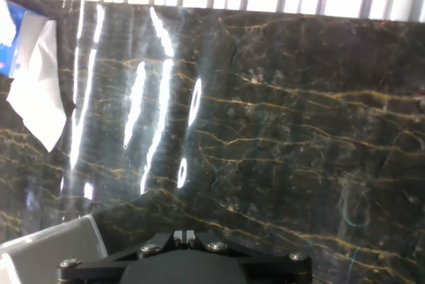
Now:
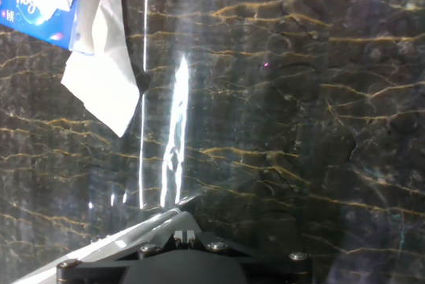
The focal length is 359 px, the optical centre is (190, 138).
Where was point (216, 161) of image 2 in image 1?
[121, 180]
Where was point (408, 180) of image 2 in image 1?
[248, 210]
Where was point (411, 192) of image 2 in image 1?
[249, 219]
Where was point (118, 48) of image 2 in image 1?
[50, 79]
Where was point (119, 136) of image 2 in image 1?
[49, 150]
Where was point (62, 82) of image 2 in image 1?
[7, 99]
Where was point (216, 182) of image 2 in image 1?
[120, 196]
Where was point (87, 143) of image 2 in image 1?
[25, 153]
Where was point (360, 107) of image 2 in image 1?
[219, 151]
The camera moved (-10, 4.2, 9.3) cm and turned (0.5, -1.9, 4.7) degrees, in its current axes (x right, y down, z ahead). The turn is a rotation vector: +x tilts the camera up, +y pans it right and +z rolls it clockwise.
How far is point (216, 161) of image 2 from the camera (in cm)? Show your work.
In image 1: (121, 180)
Lens distortion: small
With the camera's turn undone = (121, 180) rotated by (-0.5, 1.9, -4.7) degrees = (137, 188)
Shift in x = 137 - 216 = -79 px
Pixels from centre = 137 - 190 = -53 px
Depth = (focal length * move right - pixels from centre * move ahead) / shift = (359 * (-10) - (-53) * 9.3) / (-79) = (-3590 - (-492.9)) / (-79) = -3097.1 / (-79) = 39.2 cm
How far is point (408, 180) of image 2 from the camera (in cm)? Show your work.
In image 1: (248, 210)
Lens distortion: small
With the camera's turn undone = (248, 210) rotated by (-0.5, 1.9, -4.7) degrees = (266, 208)
Shift in x = 266 - 408 = -142 px
Pixels from centre = 266 - 190 = 76 px
Depth = (focal length * move right - pixels from centre * move ahead) / shift = (359 * (-10) - 76 * 9.3) / (-142) = (-3590 - 706.8) / (-142) = -4296.8 / (-142) = 30.3 cm
